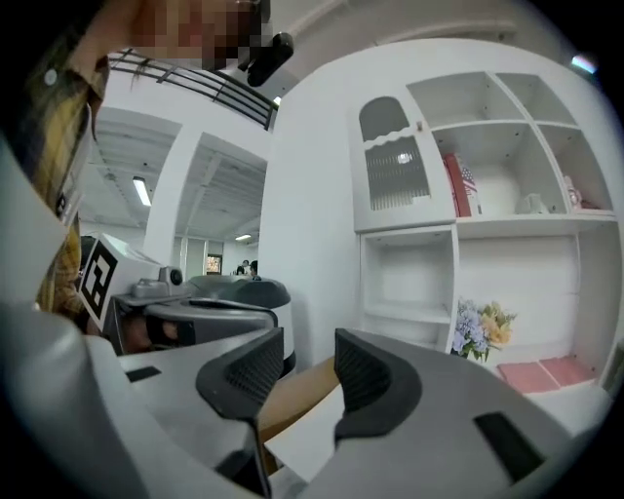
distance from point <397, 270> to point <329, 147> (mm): 905
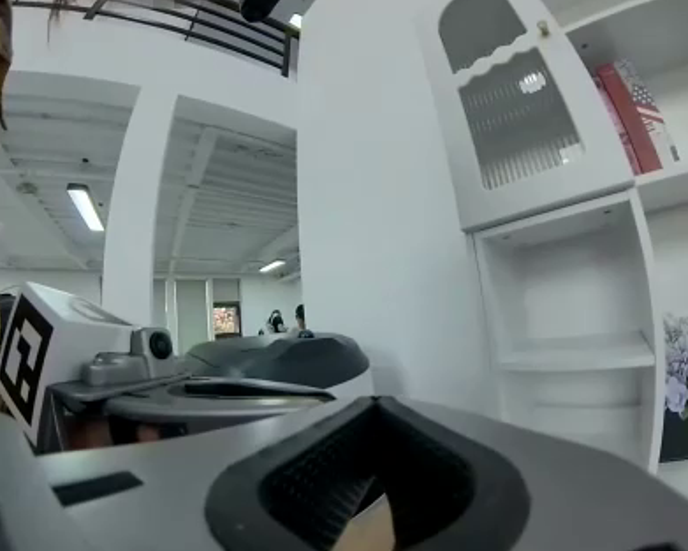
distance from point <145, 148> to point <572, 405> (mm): 1800
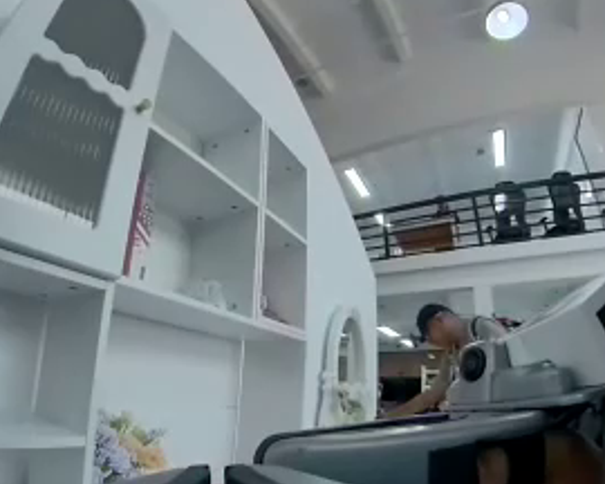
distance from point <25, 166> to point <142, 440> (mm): 522
